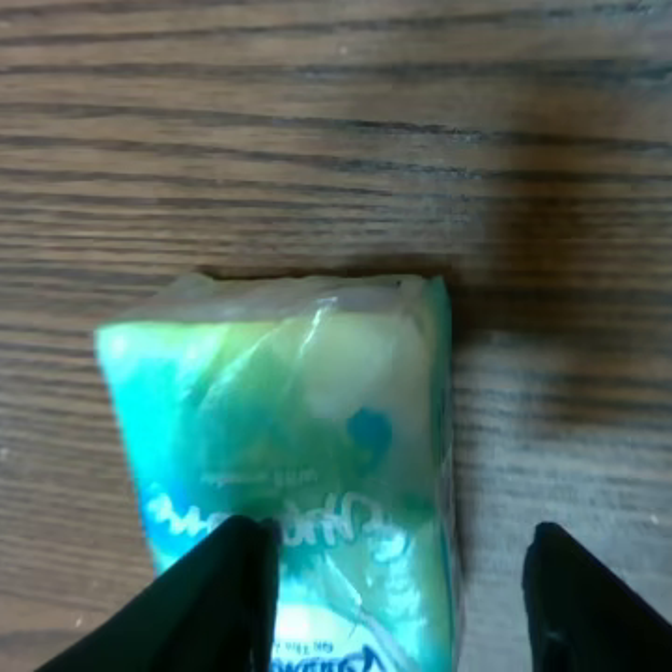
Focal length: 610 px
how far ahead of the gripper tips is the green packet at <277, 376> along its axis 0.2 inches
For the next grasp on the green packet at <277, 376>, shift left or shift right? left
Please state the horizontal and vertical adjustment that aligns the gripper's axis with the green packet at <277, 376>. left by 0.6 inches; up by 1.1 inches
